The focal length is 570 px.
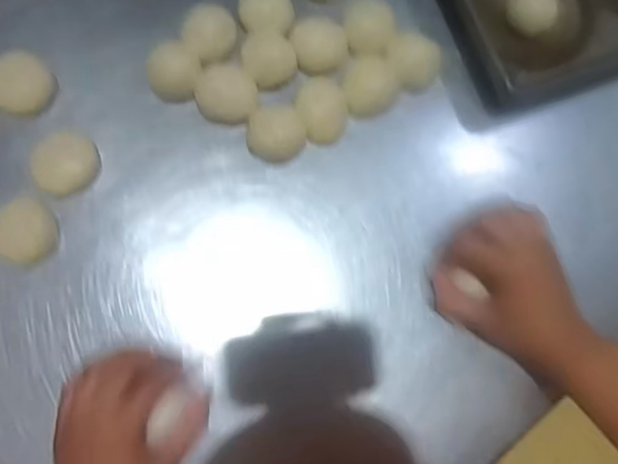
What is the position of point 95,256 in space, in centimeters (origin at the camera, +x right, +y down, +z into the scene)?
(-16.7, 1.9, 44.4)

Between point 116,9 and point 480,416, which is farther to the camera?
point 116,9

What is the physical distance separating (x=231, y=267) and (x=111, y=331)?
0.103 m

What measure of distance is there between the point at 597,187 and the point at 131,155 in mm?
409

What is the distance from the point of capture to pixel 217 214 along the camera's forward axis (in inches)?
18.29

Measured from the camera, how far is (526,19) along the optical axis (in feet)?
1.636

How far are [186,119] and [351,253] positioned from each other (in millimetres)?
178

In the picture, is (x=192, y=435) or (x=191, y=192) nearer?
(x=192, y=435)

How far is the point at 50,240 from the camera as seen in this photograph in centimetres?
44.2

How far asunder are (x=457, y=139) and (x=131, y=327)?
31.3 cm

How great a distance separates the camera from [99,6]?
51.8 cm

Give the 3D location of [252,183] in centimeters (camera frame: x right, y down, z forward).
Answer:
(-4.7, -4.0, 47.1)

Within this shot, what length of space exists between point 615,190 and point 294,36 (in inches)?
12.54

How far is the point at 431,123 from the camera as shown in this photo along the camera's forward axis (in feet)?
1.621

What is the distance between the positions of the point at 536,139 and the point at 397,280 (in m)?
0.181

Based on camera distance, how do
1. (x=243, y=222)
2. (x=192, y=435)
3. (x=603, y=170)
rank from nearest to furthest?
1. (x=192, y=435)
2. (x=243, y=222)
3. (x=603, y=170)

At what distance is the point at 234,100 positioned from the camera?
463mm

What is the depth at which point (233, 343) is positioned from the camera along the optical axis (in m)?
0.442

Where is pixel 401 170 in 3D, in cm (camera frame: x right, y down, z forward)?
(7.9, -5.3, 48.9)

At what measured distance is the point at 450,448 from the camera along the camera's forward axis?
0.456 m

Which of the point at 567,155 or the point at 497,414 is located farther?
the point at 567,155

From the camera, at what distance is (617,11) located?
0.507m

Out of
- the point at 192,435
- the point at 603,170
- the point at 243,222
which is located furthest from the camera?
the point at 603,170
